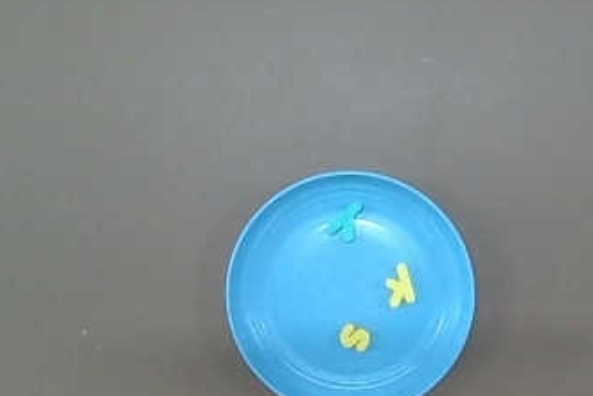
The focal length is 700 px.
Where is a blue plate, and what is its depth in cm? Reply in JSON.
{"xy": [351, 288], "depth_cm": 57.2}
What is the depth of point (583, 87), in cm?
56.5
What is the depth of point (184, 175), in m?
0.57
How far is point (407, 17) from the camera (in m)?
0.56
